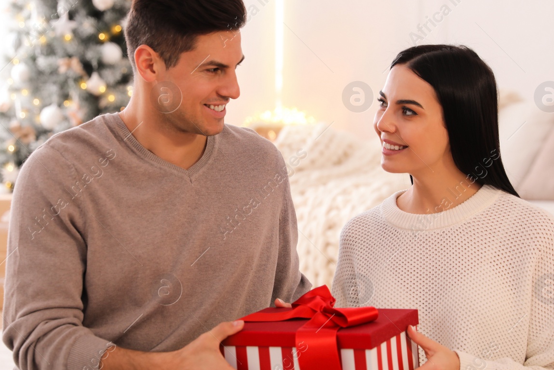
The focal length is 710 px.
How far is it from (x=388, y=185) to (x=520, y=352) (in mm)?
1710

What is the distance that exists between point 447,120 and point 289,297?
0.50m

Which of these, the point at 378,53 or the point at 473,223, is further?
the point at 378,53

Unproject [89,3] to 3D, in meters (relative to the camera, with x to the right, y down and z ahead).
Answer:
(-1.13, -1.09, 4.25)

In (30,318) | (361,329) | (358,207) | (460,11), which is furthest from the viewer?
(460,11)

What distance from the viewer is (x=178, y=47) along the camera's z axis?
1.36 m

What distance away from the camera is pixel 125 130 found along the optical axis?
137cm

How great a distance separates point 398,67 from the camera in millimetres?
1308

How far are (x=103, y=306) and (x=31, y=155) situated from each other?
0.30 meters

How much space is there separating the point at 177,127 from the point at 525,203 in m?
0.65

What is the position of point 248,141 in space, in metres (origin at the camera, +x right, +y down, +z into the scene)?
(-0.06, -0.09, 1.49)

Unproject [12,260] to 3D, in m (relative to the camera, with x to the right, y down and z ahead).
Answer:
(-0.45, 0.13, 1.20)

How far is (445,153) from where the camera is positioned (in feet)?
4.23

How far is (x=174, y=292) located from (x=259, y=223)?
223 mm

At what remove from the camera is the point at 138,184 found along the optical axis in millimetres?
1301

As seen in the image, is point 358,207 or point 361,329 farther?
point 358,207

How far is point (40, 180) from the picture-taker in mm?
1239

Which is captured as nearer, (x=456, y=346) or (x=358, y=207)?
(x=456, y=346)

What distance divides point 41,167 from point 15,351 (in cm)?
32

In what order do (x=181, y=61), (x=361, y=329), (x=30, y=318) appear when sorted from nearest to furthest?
(x=361, y=329)
(x=30, y=318)
(x=181, y=61)

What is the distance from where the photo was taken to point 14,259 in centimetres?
120

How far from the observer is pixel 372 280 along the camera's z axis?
129cm

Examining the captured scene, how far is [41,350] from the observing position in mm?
1118
